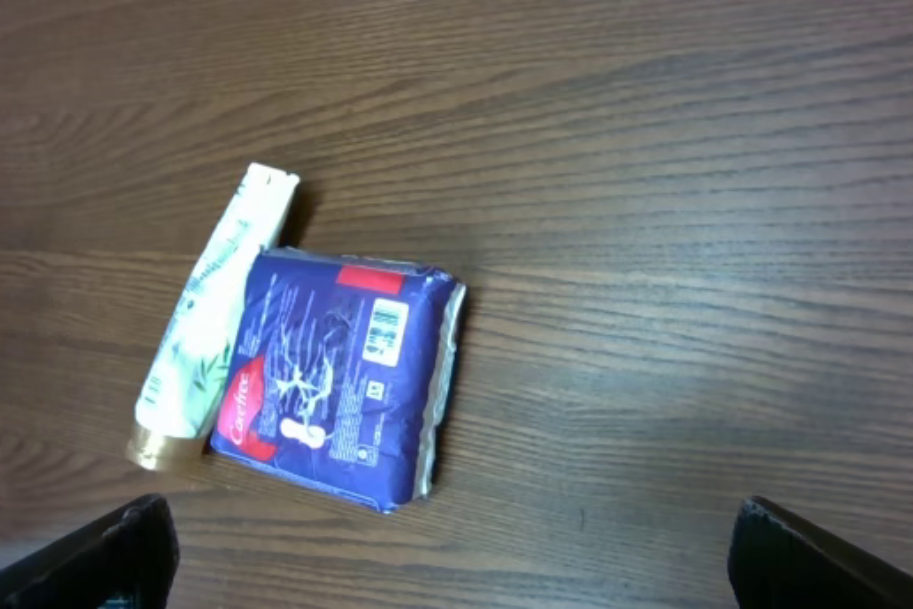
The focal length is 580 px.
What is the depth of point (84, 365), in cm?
46.3
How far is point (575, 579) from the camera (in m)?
0.31
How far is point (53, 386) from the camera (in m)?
0.47
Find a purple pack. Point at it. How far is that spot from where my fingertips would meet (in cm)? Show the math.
Where the fingertips would meet: at (448, 527), depth ≈ 9.5 cm
Purple pack: at (342, 362), depth ≈ 30.2 cm
Ahead = object depth − fingertip depth = 30.2 − 9.5 = 20.7 cm
Right of the fingertips ≈ -5.6 cm
Down from the fingertips ≈ -1.1 cm
Distance = √(ahead² + right² + down²) = √(20.7² + (-5.6)² + (-1.1)²) = 21.5 cm
